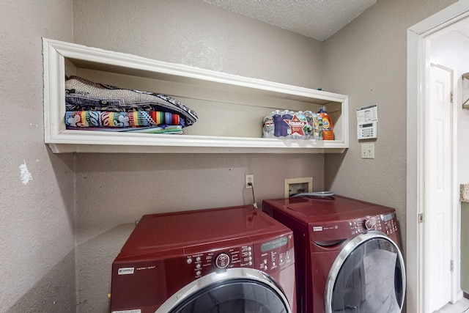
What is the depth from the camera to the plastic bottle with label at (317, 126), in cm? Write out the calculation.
Edges: (317, 113), (318, 139)
Actual span across the view ≈ 19.6 cm
Apparent span = sqrt((318 - 317)^2 + (139 - 113)^2) = 26 px
Focal length ≈ 180 px
Depth = focal length * actual span / apparent span = 180 * 19.6 / 26 = 135.7 cm
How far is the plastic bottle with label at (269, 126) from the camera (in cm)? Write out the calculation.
Edges: (271, 111), (268, 138)
Actual span across the view ≈ 18.6 cm
Apparent span = sqrt((271 - 268)^2 + (138 - 111)^2) = 27 px
Depth = focal length * actual span / apparent span = 180 * 18.6 / 27 = 124.0 cm
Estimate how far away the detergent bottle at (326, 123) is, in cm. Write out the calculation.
Edges: (323, 106), (328, 140)
Actual span across the view ≈ 26.6 cm
Apparent span = sqrt((328 - 323)^2 + (140 - 106)^2) = 34 px
Depth = focal length * actual span / apparent span = 180 * 26.6 / 34 = 140.8 cm
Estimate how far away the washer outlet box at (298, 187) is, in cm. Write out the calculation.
Edges: (284, 188), (312, 186)
Actual span across the view ≈ 25.0 cm
Apparent span = sqrt((312 - 284)^2 + (188 - 186)^2) = 28 px
Depth = focal length * actual span / apparent span = 180 * 25.0 / 28 = 160.7 cm
